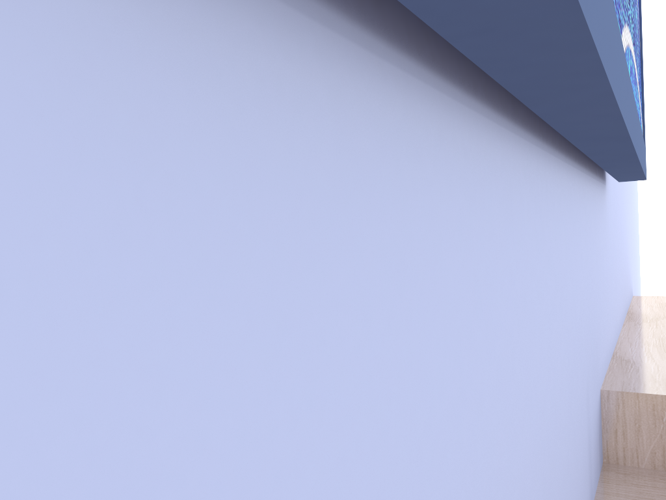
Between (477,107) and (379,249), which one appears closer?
(379,249)

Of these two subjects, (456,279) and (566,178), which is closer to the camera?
(456,279)

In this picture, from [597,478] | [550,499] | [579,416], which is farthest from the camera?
[597,478]

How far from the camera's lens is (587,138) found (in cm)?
52

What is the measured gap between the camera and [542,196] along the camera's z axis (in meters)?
0.53

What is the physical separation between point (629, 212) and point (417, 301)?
1999 millimetres

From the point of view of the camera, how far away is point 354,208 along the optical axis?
20 cm

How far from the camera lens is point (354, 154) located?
204 millimetres

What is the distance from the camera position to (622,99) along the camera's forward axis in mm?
410

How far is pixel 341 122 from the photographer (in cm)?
20

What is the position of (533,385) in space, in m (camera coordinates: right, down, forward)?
(0.16, 0.11, 0.47)

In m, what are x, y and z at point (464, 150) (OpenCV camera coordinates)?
(0.07, -0.06, 0.32)

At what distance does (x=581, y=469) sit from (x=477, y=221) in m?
0.53

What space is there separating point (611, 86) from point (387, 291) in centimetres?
19

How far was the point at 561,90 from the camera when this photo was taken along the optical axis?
0.32m

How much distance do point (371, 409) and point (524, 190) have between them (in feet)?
1.00

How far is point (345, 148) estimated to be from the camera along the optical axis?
0.20 metres

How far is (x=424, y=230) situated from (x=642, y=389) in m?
0.86

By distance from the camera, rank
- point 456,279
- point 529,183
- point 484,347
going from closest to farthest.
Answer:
point 456,279, point 484,347, point 529,183

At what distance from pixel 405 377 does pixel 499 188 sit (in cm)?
20

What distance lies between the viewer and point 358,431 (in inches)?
8.0

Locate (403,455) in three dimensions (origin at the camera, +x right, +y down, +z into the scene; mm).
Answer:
(29, 84, 235)

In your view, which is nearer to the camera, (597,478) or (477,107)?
(477,107)
